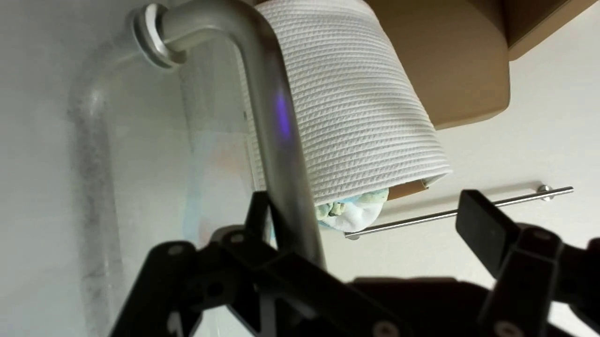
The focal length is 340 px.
Prompt: Estimate how far from the lens point (492,51) is. Round it.
Response: The image puts point (492,51) at a depth of 0.89m.

Prompt: Can you tell me whether point (296,93) or point (290,148) is closer to the camera?
Response: For point (296,93) versus point (290,148), closer to the camera is point (290,148).

Prompt: What's the depth to point (392,245)? Round it.
Response: The camera is separated from point (392,245) by 1.03m.

Prompt: Is point (349,129) nearer the camera than point (294,230), or is it the reverse?
Response: Point (349,129) and point (294,230) differ in depth, and the closer of them is point (294,230).

Prompt: What's the distance to point (326,107) from the camera position? Round it.
Response: Relative to the camera, point (326,107) sits at a depth of 0.48m.

